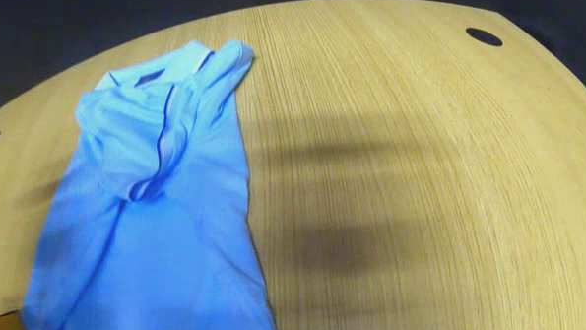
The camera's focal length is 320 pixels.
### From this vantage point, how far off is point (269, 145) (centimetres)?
I'd say 26.1 centimetres.

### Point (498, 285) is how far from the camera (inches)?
Approximately 6.6 inches.

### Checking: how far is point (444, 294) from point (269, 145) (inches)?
Straight line: 7.2 inches.

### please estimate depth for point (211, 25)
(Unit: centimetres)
Around 44.0 centimetres.

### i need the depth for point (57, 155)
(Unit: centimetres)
It's 31.3 centimetres away.

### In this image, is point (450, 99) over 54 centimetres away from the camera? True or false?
false

